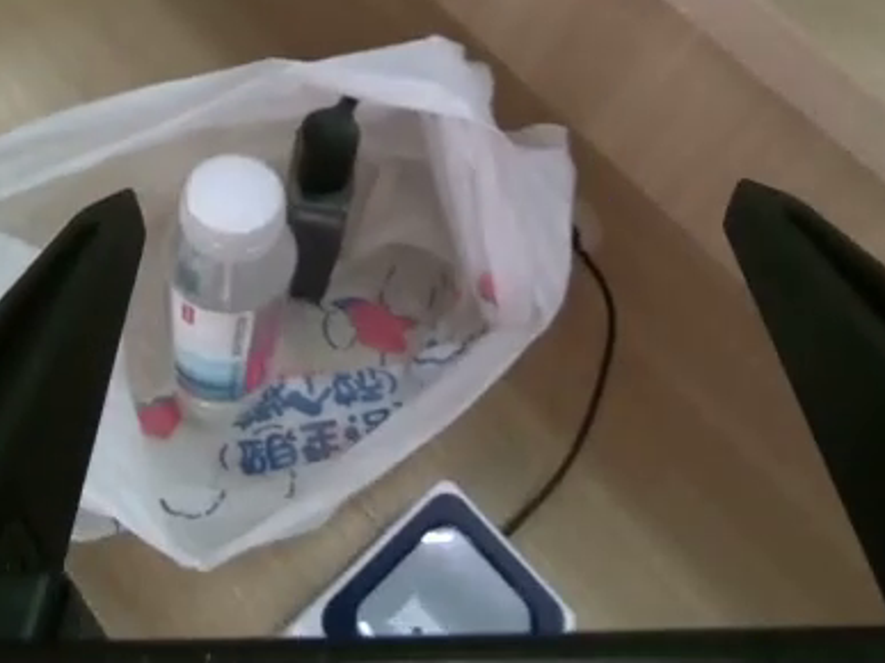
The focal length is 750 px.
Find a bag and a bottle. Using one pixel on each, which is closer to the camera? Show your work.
Bag: pixel (433, 323), depth ≈ 49.7 cm
Bottle: pixel (234, 241), depth ≈ 28.0 cm
Comparison: 28.0 < 49.7
Closer: bottle
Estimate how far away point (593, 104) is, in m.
0.58
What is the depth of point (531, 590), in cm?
35.1
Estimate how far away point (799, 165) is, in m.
0.49
